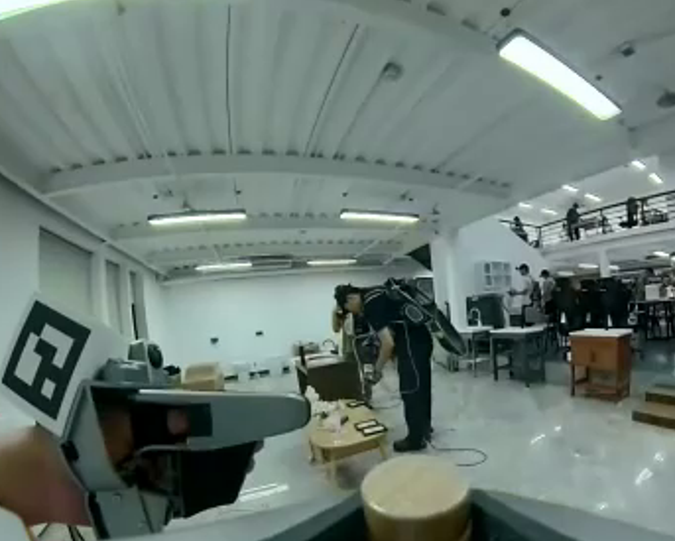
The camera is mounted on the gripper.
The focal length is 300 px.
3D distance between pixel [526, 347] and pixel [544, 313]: 3.3 ft
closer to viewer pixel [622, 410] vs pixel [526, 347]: Pixel [622, 410]
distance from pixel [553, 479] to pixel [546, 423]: 3.1 ft
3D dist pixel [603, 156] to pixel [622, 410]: 9.1 ft
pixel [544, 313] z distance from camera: 12.8 ft
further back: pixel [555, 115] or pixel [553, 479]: Pixel [555, 115]
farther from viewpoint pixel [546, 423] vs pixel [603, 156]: Pixel [603, 156]
